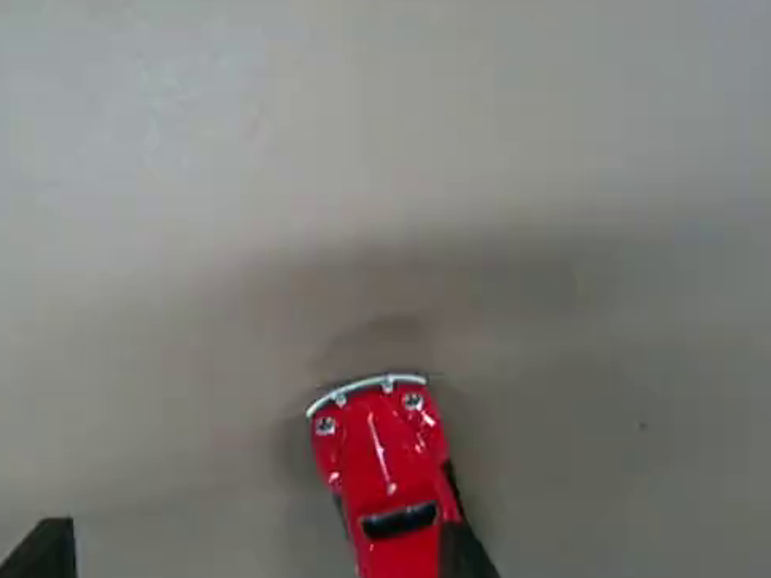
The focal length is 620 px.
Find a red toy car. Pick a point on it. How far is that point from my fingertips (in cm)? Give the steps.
Where the fingertips would meet: at (260, 530), depth ≈ 15.6 cm
Red toy car: at (377, 431), depth ≈ 20.6 cm
Ahead = object depth - fingertip depth = 20.6 - 15.6 = 5.0 cm
Right of the fingertips ≈ 3.6 cm
Down from the fingertips ≈ -1.7 cm
Total distance = sqrt(ahead^2 + right^2 + down^2) = sqrt(5.0^2 + 3.6^2 + (-1.7)^2) = 6.4 cm
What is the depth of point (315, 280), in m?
0.220
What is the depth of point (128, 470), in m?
0.240
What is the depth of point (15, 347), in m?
0.231
